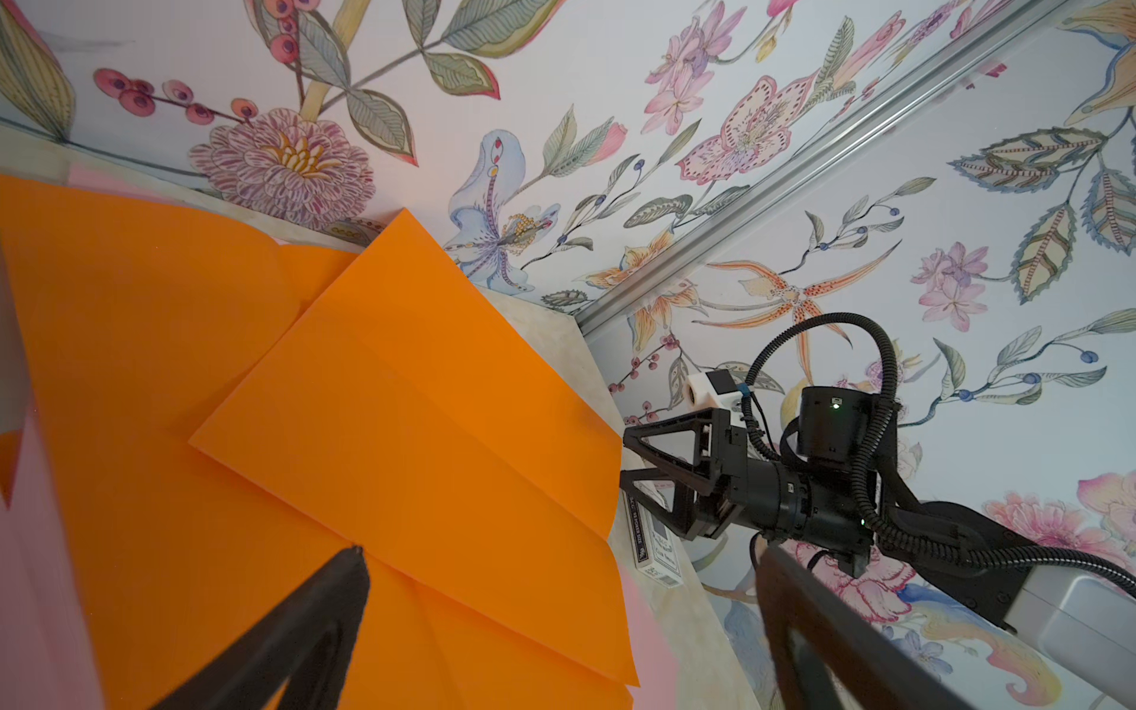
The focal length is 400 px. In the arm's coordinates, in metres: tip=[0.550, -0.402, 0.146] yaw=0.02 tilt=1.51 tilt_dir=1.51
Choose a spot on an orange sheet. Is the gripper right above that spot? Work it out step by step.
Orange sheet: at (345, 422)
Where the gripper would land: (289, 704)
Error right in the picture ≈ -0.035 m, after correcting for the viewing angle (in raw pixels, the point is right of the landing spot)
Error up in the picture ≈ 0.097 m
Picture right, in the arm's axes = (cos(yaw), sin(yaw)) = (cos(0.02), sin(0.02)) = (1.000, 0.020)
Picture up, in the arm's axes = (-sin(yaw), cos(yaw)) = (-0.020, 1.000)
Move = error right × picture right + error up × picture up = -0.035 × (1.000, 0.020) + 0.097 × (-0.020, 1.000) = (-0.037, 0.096) m
New position = tip + move = (0.550, -0.402) + (-0.037, 0.096) = (0.513, -0.306) m
Length of the move = √((-0.037)² + 0.096²) = 0.103 m
Lined up (within 0.02 m)? 0.103 ≥ 0.02, so no
